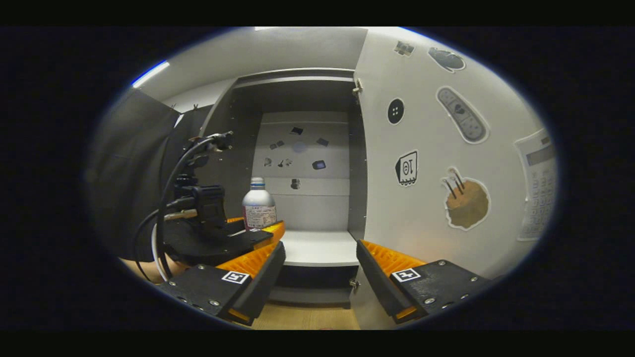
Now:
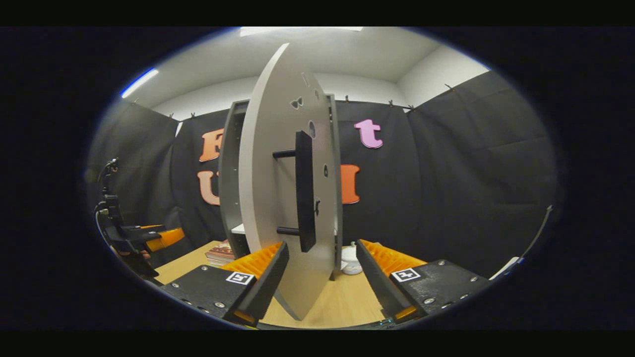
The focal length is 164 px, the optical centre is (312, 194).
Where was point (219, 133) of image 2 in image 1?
hidden
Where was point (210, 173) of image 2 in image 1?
hidden
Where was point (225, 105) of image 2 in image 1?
hidden
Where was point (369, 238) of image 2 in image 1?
hidden
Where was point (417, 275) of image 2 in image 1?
on the gripper
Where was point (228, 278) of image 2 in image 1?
on the gripper
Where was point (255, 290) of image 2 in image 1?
on the gripper
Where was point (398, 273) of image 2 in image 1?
on the gripper
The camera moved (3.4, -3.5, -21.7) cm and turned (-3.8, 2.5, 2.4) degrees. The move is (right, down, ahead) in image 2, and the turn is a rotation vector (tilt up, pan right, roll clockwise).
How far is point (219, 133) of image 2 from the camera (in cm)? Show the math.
Same point in image 1: hidden, so can't triangulate
Depth ≈ 101.0 cm
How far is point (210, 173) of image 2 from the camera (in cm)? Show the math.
Same point in image 1: hidden, so can't triangulate
Depth ≈ 101.7 cm
